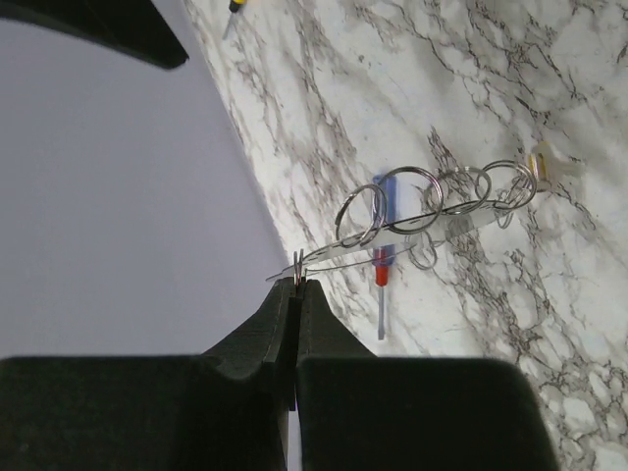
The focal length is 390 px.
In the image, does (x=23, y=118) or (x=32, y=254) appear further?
(x=23, y=118)

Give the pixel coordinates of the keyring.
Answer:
[339, 253]

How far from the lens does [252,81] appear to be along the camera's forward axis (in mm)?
531

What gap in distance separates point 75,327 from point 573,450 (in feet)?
1.720

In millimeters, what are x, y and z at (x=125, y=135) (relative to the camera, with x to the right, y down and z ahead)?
(-270, -147, 537)

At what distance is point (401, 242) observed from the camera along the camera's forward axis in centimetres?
39.8

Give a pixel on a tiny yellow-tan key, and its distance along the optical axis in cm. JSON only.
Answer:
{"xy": [539, 167], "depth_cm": 27.1}

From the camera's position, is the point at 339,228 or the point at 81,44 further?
the point at 81,44

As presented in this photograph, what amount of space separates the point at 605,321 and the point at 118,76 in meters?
0.641

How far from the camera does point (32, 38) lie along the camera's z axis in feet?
1.674

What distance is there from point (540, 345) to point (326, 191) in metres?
0.278

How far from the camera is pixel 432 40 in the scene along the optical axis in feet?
1.001

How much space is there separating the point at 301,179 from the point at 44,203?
0.320 meters

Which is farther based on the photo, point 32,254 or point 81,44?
point 81,44

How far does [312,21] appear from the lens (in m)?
0.404

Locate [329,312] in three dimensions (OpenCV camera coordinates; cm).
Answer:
(0.3, 2.0, 10.7)

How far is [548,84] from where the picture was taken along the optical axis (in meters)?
0.251

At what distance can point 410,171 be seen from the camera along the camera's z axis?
1.169 ft

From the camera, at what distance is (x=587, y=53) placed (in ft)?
0.755
